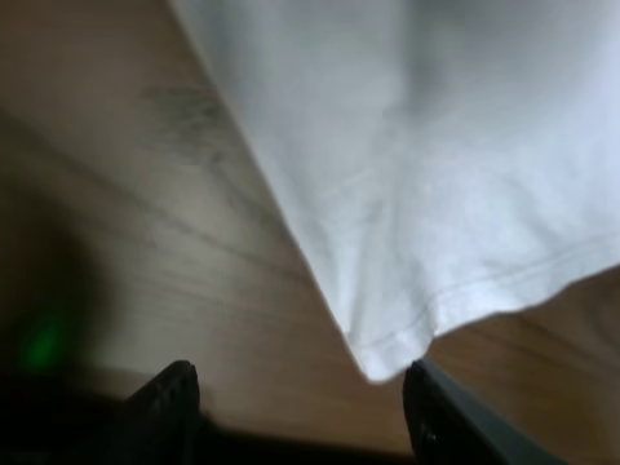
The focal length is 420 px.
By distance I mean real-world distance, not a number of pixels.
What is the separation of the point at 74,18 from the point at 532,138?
15.2cm

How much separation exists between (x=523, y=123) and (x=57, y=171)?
0.160 m

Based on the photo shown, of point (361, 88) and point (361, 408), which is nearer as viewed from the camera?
point (361, 88)

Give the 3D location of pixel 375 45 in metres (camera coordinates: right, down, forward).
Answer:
(0.020, -0.056, 0.127)

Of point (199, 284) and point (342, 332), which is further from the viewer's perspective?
point (342, 332)

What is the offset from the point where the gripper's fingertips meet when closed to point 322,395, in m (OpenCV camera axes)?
(0.009, 0.054, 0.129)

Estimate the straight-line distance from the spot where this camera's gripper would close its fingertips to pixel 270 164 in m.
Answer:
0.077

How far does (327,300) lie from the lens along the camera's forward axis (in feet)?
0.606

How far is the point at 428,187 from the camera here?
158 millimetres

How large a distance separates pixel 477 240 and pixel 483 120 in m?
0.053

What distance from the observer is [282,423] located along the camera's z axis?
0.234m

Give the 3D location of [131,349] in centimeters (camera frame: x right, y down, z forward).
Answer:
(-8.0, 5.2, 18.6)

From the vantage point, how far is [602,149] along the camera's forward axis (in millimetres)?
159

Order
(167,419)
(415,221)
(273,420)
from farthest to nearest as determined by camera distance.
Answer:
(273,420) → (415,221) → (167,419)

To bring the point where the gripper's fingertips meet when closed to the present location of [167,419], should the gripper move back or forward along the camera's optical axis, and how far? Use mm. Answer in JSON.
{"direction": "back", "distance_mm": 20}

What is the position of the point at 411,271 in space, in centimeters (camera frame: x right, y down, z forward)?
(4.3, 1.7, 18.1)

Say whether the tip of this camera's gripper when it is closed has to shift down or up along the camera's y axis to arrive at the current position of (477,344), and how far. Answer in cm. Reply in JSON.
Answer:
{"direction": "down", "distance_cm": 2.4}

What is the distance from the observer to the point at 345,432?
248 millimetres

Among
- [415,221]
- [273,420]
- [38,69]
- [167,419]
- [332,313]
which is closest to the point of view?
[167,419]

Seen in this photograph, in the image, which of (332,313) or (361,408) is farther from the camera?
(361,408)

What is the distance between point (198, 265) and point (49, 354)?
8.3cm

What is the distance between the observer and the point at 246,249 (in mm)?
163

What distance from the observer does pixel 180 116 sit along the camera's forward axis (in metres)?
0.131

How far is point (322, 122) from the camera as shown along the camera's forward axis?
0.138 metres

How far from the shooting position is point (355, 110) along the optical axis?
137 mm

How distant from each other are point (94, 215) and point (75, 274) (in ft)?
0.097

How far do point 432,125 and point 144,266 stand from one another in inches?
4.67
